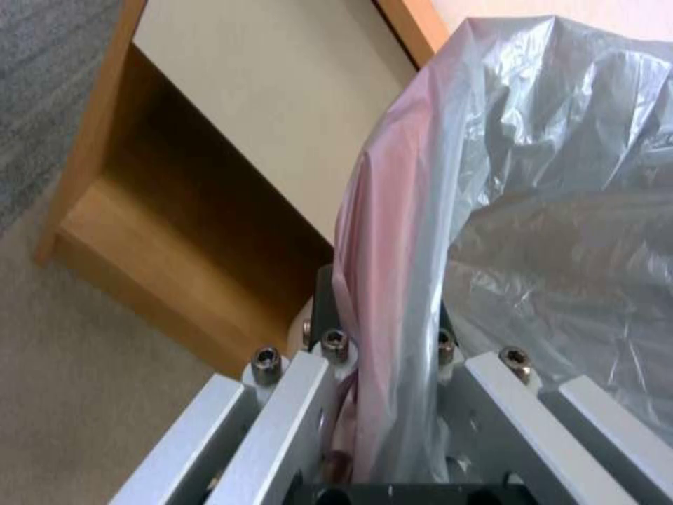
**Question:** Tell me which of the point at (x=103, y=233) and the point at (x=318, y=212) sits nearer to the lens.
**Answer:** the point at (x=318, y=212)

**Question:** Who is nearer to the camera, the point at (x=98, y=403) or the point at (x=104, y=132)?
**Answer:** the point at (x=104, y=132)

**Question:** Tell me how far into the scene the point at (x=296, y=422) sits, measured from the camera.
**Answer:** 7.3 cm

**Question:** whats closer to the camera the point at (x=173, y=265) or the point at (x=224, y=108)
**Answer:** the point at (x=224, y=108)

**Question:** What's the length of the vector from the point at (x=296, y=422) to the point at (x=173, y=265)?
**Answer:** 43.4 cm

